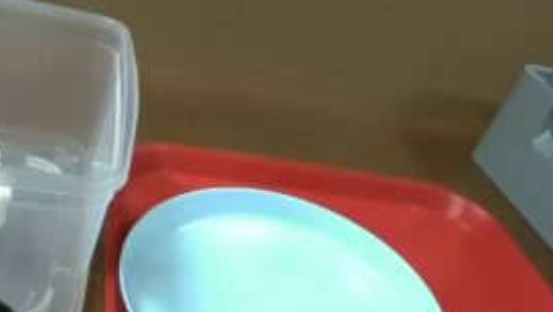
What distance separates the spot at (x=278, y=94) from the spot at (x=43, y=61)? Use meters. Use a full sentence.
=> From the spot at (x=278, y=94) to the spot at (x=43, y=61) it is 0.287 m.
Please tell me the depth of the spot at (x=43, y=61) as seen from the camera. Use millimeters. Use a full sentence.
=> The spot at (x=43, y=61) appears at a camera distance of 394 mm.
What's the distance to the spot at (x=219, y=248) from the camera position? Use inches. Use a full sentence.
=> Measured from the camera, the spot at (x=219, y=248) is 15.8 in away.
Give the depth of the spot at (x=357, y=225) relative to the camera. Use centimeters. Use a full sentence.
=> The distance from the camera to the spot at (x=357, y=225) is 47.6 cm.
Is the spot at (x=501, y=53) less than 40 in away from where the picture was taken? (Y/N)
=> Y
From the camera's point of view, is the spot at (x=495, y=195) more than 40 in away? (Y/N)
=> N
